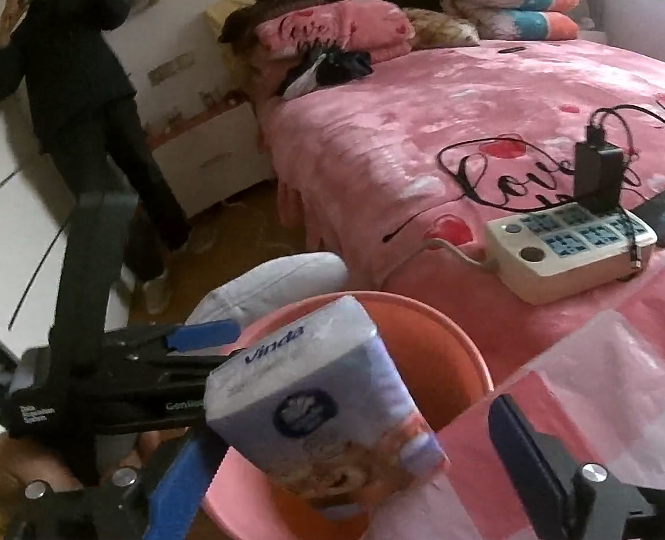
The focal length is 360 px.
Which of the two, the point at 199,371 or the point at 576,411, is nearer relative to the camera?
the point at 576,411

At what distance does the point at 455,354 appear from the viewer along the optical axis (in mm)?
235

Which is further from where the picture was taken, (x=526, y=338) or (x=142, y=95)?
(x=142, y=95)

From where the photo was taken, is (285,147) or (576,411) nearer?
(576,411)

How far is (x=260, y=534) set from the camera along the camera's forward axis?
0.184 meters

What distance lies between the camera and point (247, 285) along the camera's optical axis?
39.9 cm

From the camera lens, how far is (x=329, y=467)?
102 mm

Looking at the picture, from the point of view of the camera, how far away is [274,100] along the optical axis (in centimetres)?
127.4

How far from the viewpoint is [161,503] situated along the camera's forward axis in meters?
0.065

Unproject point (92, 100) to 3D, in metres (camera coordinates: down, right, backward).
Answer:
(-0.571, -0.793, -0.880)

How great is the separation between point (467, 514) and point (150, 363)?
14.7cm

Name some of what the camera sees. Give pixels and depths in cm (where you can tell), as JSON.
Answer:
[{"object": "person", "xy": [71, 95]}, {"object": "charger", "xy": [598, 176], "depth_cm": 25.6}, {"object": "checked plastic sheet", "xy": [624, 415], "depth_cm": 9.8}, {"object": "pink bed", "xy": [420, 124], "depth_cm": 62.7}]

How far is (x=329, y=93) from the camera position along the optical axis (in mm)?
1053

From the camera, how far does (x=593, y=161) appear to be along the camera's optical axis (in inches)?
10.07

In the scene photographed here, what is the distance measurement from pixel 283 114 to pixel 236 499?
1.063 meters

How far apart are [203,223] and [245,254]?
459 millimetres

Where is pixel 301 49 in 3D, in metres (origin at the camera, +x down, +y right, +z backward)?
(-0.850, -0.136, -1.187)

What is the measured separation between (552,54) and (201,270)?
1.579 m
